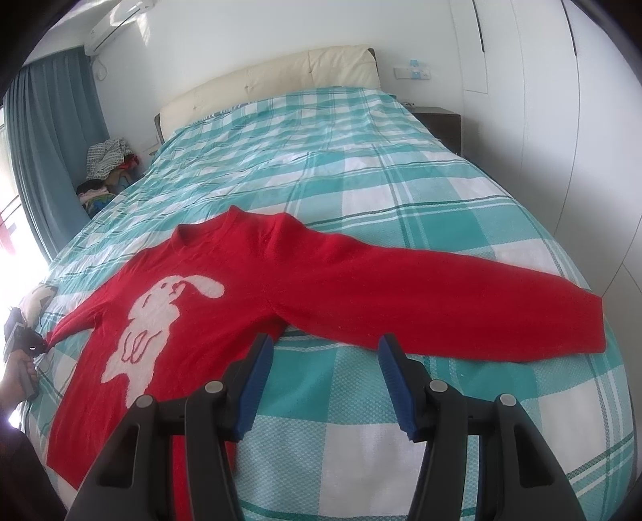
The nearer to the camera, of the spot at pixel column 524, row 267 and the spot at pixel column 157, row 340, is the spot at pixel column 524, row 267.
The distance from the camera to the spot at pixel column 312, row 110 exceeds that to the spot at pixel column 395, row 309 by 908 millimeters.
When the spot at pixel column 256, row 291 and the spot at pixel column 422, row 168 are compared by camera distance, the farther is the spot at pixel column 422, row 168.
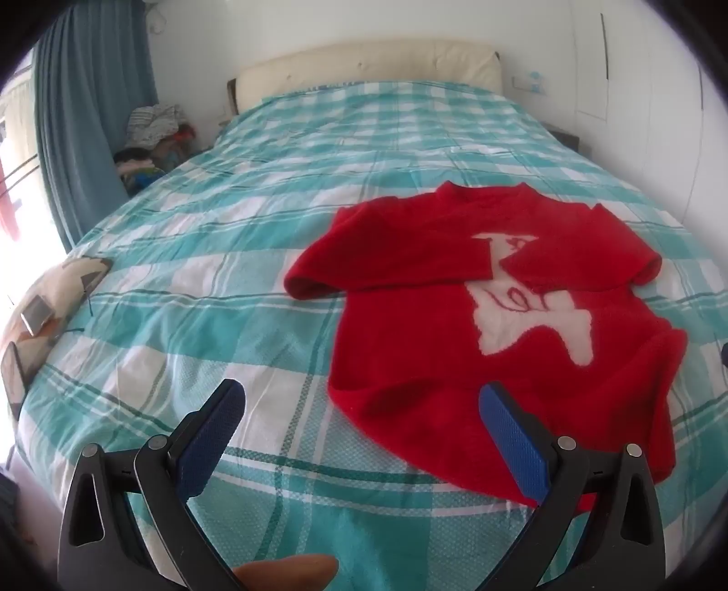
The nearer to the camera, of the spot at pixel column 210, row 221 and the spot at pixel column 394, row 511, is the spot at pixel column 394, row 511.
The distance from the camera to the spot at pixel column 431, row 99 exceeds that to the spot at pixel column 352, row 181 by 626 millimeters.
When the spot at pixel column 386, row 490 and the spot at pixel column 357, row 383 are compared by camera distance, the farther is the spot at pixel column 357, row 383.
